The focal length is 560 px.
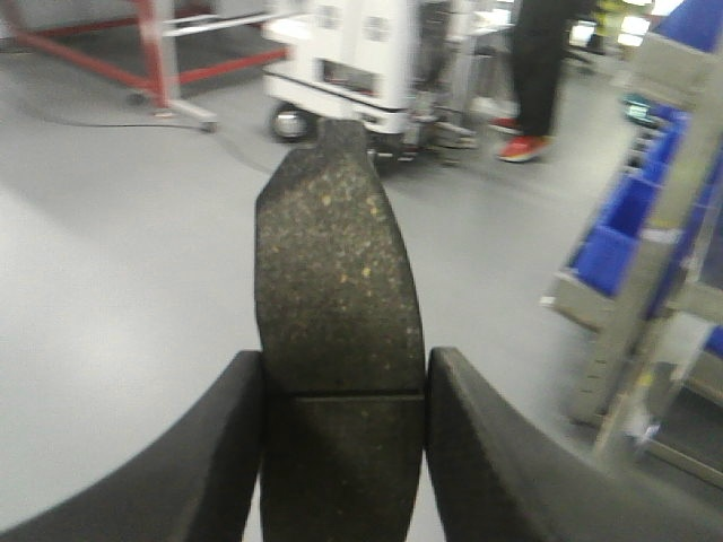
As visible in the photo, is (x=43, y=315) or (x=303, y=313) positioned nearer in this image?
(x=303, y=313)

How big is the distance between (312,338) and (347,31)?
2250 millimetres

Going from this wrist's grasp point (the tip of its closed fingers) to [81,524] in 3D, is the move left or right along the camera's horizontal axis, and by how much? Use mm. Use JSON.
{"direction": "left", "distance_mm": 28}

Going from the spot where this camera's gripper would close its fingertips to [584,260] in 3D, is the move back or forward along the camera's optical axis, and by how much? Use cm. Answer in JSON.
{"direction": "forward", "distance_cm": 115.0}

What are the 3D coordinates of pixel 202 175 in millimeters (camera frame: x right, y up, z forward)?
(-599, 298, 2321)

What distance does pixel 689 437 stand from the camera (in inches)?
52.23

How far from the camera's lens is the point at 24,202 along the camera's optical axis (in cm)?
206.8

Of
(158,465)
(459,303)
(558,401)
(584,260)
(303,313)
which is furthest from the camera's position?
(459,303)

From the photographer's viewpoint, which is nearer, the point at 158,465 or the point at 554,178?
the point at 158,465

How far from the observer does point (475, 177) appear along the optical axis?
256.7 centimetres

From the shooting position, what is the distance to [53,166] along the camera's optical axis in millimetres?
2307

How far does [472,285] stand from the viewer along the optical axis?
73.94 inches

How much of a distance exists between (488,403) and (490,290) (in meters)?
1.82

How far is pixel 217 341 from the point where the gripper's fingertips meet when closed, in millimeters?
1481

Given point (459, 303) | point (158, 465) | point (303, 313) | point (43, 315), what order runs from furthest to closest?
point (459, 303) > point (43, 315) > point (303, 313) > point (158, 465)

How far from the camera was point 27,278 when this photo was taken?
1714 mm

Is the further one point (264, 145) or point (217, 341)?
point (264, 145)

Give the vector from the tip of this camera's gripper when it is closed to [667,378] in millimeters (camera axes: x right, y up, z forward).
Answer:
(394, -132, 568)

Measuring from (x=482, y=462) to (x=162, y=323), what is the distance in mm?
1610

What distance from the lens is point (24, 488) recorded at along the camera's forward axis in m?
1.16

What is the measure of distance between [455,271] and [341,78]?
0.97 m

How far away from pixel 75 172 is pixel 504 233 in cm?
174.2

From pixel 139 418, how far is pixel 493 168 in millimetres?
1957

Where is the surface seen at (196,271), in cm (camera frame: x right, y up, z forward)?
(-48.4, -7.9, 179.1)

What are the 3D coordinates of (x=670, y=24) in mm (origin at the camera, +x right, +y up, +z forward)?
(582, 401, 1005)

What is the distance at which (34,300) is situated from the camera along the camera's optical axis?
64.25 inches

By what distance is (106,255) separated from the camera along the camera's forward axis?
183.2 cm
